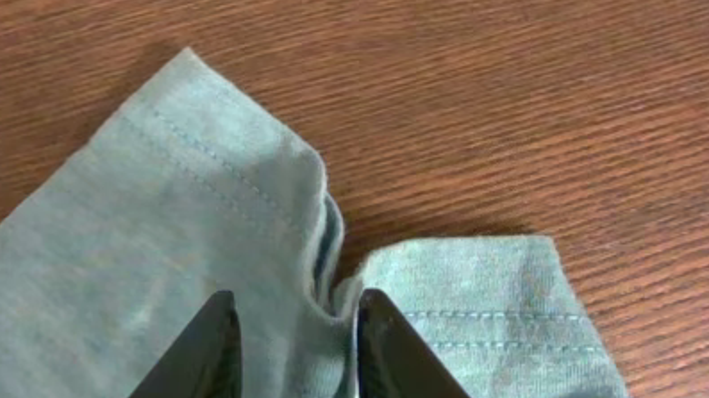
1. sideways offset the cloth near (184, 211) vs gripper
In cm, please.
2.5 centimeters to the left to line up with the cloth near (184, 211).
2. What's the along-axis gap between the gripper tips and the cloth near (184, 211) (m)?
About 0.034 meters, forward only.
